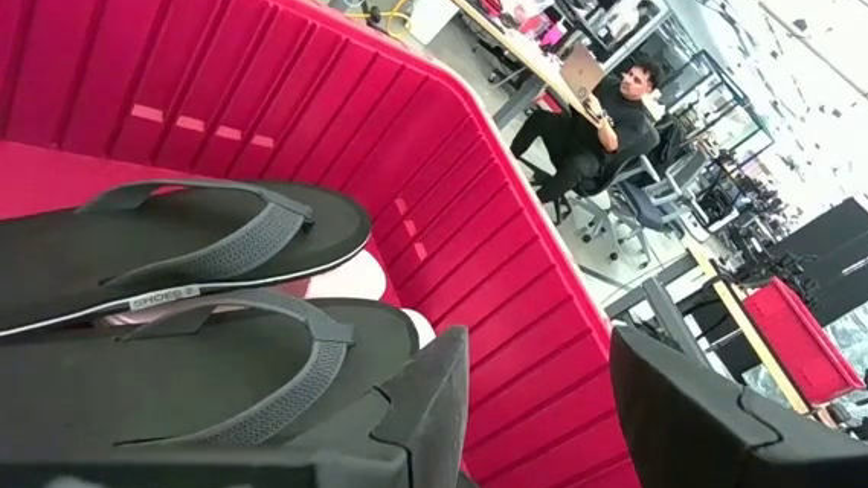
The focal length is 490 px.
sensor-to-thin black flip-flop near (130, 252) distance: 324 millimeters.
sideways move to the thin black flip-flop near (130, 252): 251 millimeters left.
